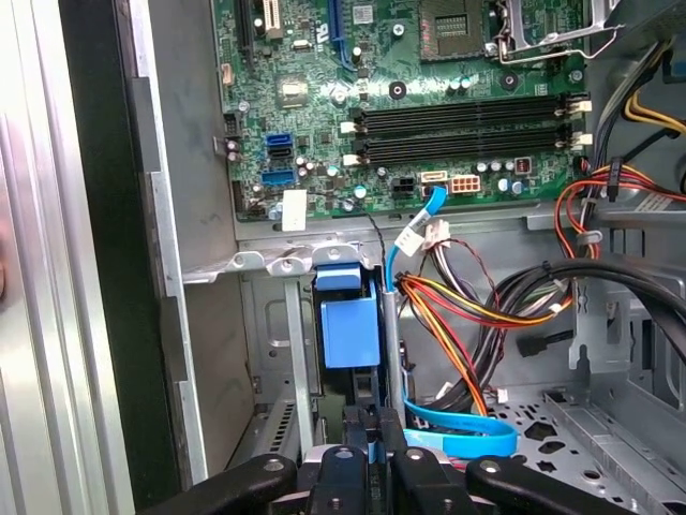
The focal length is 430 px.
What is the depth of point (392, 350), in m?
0.175
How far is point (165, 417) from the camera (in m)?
0.153
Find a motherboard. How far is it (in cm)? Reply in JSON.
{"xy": [362, 104], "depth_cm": 29.0}
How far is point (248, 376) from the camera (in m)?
0.312
